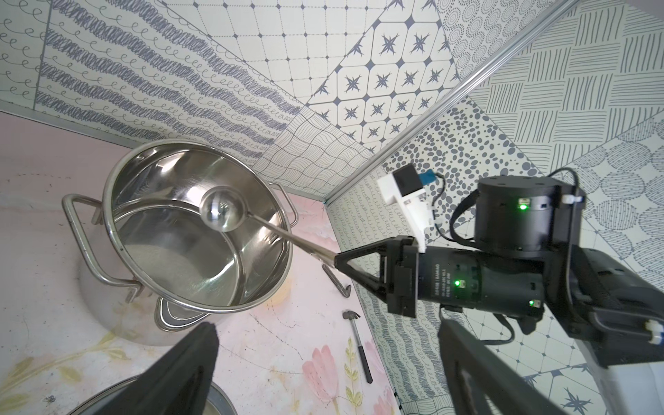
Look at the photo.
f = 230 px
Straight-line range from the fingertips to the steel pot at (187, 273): 42.9 centimeters.
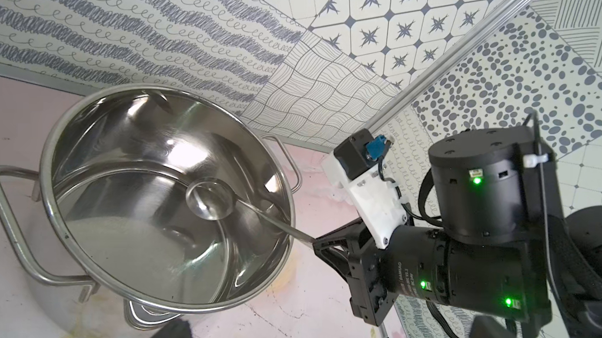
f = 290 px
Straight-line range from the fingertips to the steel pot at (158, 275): 40.1 centimeters.
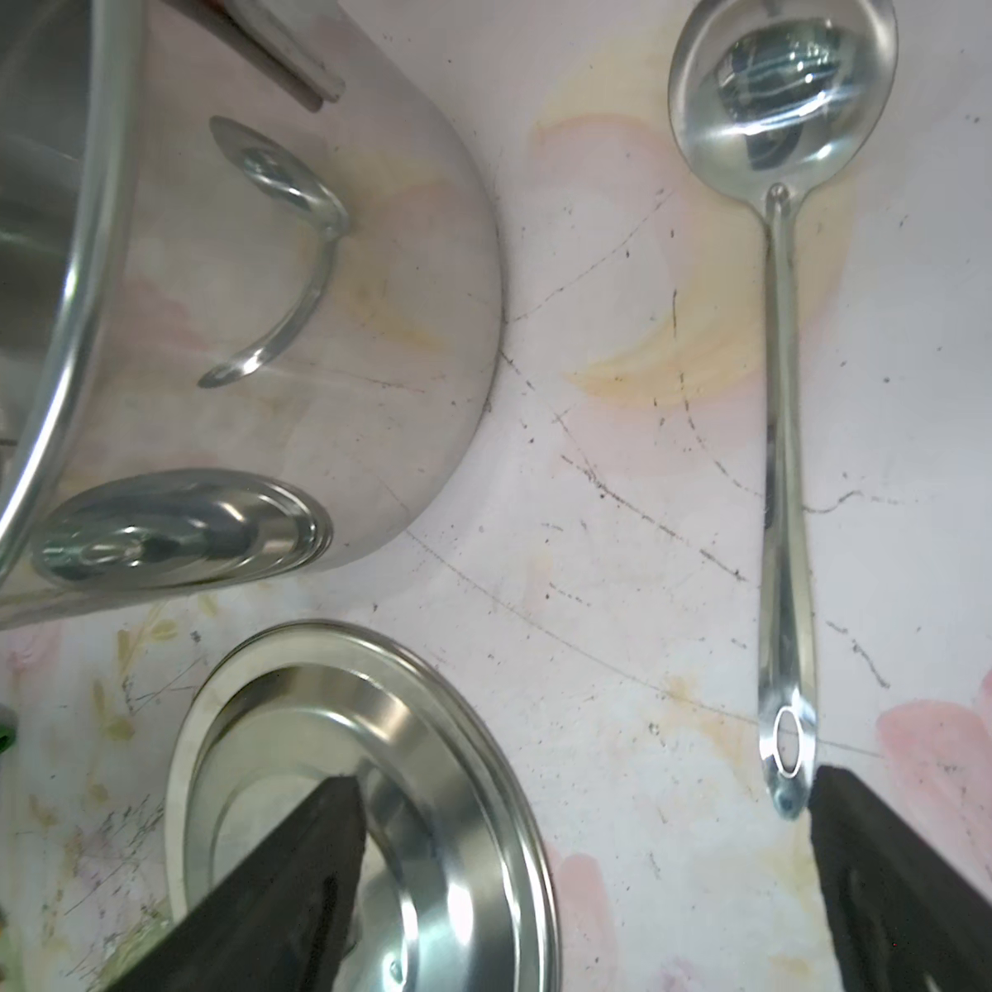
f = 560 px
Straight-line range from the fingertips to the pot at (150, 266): 12.9 centimeters.
